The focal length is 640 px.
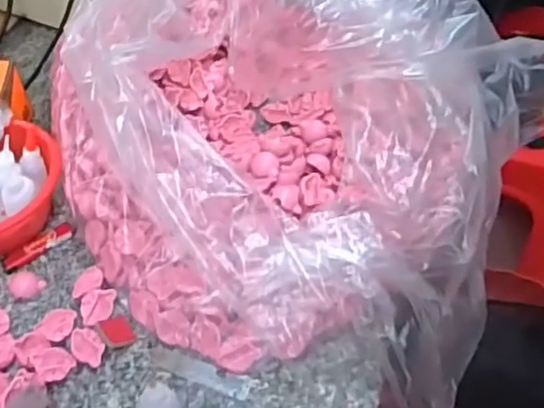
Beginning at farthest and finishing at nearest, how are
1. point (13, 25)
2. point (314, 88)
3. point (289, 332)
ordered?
point (13, 25) > point (314, 88) > point (289, 332)

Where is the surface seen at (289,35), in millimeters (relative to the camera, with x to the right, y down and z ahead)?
(23, -227, 840)

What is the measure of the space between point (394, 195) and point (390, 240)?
0.139 feet

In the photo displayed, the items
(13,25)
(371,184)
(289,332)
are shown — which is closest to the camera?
(289,332)

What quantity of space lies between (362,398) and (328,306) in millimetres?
80

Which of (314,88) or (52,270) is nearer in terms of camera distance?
(52,270)

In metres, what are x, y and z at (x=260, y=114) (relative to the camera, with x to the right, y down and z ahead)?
(-0.014, -0.108, 0.755)

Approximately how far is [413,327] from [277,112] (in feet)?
0.94

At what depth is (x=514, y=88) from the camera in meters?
0.73

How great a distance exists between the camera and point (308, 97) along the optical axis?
751 millimetres

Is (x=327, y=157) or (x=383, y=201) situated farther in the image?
(x=327, y=157)

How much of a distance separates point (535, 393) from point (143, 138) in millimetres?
525

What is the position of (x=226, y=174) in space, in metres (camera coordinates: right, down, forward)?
(-0.043, -0.028, 0.596)

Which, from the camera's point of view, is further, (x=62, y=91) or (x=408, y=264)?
(x=62, y=91)

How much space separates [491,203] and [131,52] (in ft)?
1.39

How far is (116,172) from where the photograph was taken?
589 mm

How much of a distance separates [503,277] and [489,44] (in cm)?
30.5

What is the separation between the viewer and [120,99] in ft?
1.88

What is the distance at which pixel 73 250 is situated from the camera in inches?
25.08

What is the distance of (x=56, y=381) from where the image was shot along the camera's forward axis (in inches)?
21.70

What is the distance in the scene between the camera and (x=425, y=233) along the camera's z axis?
61.5 centimetres

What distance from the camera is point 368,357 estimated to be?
1.903 feet

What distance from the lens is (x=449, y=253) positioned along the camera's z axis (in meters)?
0.60
